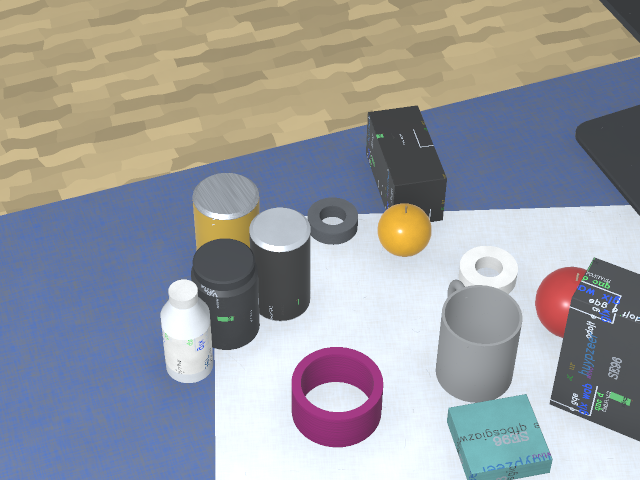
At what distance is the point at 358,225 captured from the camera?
5.573 ft

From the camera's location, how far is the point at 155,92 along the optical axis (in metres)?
3.035

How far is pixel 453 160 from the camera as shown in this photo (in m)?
1.779

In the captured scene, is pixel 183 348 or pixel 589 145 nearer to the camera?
pixel 183 348

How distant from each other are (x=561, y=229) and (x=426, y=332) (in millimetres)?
234

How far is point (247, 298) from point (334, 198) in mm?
242

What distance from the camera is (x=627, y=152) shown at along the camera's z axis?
5.831ft

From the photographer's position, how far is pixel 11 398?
4.976 ft

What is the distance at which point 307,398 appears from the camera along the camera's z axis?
59.85 inches

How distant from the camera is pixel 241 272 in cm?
149.2

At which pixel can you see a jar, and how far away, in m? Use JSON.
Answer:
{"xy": [228, 291], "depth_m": 1.494}

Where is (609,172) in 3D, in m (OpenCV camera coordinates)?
(0.357, -0.083, 1.752)

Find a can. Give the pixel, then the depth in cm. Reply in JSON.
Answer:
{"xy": [282, 262], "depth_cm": 151.9}

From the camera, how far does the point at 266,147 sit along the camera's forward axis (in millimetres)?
2919

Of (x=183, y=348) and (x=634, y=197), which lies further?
(x=634, y=197)

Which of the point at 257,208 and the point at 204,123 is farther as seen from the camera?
the point at 204,123

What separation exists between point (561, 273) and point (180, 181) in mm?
490

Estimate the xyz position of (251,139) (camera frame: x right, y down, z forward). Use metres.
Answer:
(-0.141, -0.208, 2.935)

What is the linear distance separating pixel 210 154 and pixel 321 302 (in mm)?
1331
